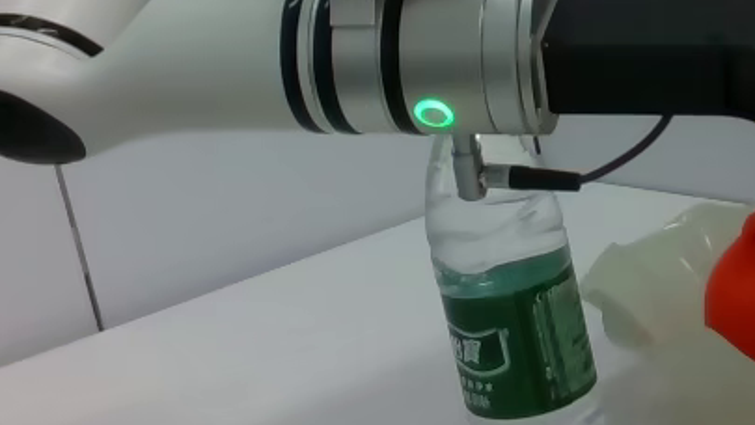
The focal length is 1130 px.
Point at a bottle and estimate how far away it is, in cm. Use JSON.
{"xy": [498, 248], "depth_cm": 47.5}
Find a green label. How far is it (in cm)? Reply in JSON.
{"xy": [522, 351], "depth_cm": 47.6}
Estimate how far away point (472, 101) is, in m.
0.381
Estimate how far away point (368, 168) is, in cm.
97.6
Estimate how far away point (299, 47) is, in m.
0.392
